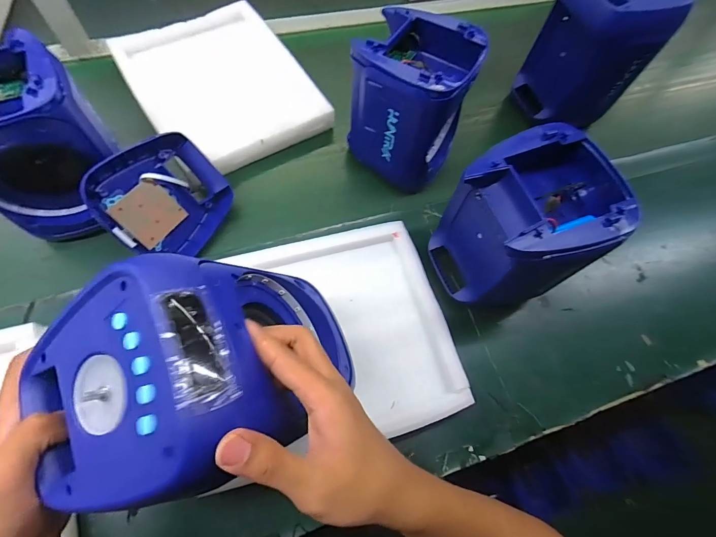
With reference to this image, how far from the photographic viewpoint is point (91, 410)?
9.75 inches

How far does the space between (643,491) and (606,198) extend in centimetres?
117.3

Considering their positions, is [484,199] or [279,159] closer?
[484,199]

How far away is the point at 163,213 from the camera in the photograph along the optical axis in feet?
1.777

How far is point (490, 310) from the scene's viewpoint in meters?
0.561

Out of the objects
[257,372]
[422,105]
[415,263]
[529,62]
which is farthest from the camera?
[529,62]

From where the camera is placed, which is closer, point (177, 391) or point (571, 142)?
point (177, 391)

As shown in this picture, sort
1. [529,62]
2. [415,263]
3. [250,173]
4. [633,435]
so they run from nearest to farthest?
[415,263] → [250,173] → [529,62] → [633,435]

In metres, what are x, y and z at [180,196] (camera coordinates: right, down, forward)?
(-0.280, -0.114, 0.570)

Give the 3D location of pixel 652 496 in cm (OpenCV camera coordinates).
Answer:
(90.1, 69.8, 110.3)

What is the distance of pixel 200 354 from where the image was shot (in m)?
0.229

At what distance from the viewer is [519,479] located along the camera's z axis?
1.080 m

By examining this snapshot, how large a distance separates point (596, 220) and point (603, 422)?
872mm

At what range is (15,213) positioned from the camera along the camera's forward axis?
0.505 metres

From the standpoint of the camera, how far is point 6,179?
0.477 m

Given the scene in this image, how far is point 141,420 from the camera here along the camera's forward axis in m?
0.222

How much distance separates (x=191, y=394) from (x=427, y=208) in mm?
518

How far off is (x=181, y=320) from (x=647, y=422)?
4.131 ft

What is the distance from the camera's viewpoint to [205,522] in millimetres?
432

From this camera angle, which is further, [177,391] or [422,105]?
[422,105]

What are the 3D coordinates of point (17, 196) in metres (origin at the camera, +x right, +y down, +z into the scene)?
(-0.469, -0.100, 0.496)

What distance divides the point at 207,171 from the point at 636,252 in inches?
29.87

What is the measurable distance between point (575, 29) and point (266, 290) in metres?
0.706
